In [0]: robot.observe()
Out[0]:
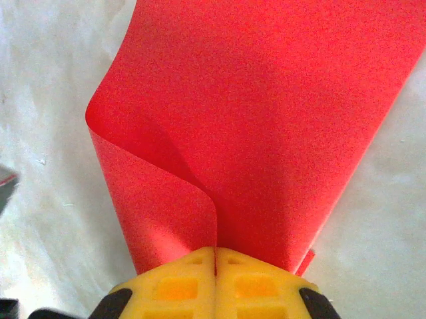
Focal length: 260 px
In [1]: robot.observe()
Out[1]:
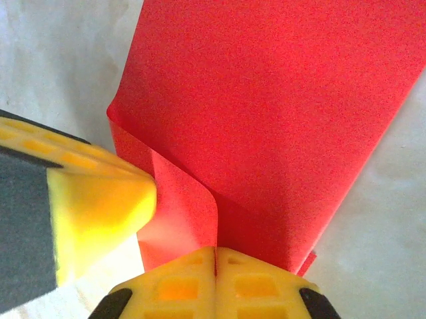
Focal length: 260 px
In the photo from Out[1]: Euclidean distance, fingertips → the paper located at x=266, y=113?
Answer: 54mm
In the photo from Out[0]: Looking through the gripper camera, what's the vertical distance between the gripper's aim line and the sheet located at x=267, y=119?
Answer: 49mm up
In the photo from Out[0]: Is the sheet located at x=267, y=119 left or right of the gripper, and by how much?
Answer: 16mm to the right
